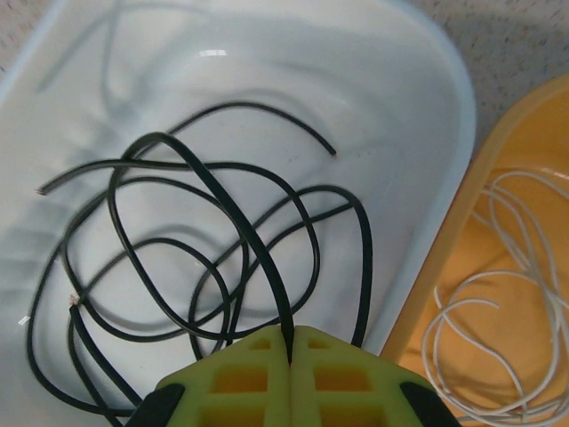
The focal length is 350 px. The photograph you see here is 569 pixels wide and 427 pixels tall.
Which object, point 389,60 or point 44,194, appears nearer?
point 389,60

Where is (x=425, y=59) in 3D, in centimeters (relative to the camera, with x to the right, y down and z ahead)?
(4.9, -5.6, 12.2)

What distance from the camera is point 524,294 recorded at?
160 mm

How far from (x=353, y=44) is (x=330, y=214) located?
76mm

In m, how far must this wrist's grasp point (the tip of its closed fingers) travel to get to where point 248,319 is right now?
0.08

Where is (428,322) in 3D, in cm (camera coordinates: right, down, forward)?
(6.6, 4.9, 16.0)

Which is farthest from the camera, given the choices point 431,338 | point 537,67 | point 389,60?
point 537,67

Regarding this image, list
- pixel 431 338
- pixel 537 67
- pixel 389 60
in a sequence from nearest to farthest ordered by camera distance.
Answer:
pixel 389 60 → pixel 431 338 → pixel 537 67

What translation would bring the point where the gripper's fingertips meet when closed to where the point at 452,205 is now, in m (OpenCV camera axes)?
(0.052, -0.038, 0.017)

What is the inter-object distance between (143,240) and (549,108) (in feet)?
0.60

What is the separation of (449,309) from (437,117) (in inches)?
3.35

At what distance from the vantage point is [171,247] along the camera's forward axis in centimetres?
17.9

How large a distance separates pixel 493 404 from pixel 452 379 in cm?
2.0

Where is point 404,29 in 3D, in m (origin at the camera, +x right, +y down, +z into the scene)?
(0.042, -0.066, 0.122)

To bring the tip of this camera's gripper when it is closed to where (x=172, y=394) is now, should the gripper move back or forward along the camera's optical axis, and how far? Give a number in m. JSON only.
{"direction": "back", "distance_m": 0.033}

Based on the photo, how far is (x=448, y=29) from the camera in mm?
186

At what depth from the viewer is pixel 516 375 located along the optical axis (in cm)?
15.5

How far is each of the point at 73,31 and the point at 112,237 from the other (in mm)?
96

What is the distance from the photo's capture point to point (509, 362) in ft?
0.51

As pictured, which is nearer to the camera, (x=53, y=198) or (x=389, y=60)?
(x=389, y=60)

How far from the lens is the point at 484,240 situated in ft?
0.53

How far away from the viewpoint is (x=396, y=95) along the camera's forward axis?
145 mm

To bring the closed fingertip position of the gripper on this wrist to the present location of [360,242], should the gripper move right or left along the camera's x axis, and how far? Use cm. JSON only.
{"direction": "right", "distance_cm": 3.5}

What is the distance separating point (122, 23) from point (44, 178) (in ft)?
0.26

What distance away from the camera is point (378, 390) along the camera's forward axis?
0.203 feet

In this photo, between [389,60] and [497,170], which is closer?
[389,60]

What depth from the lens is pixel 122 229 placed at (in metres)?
0.18
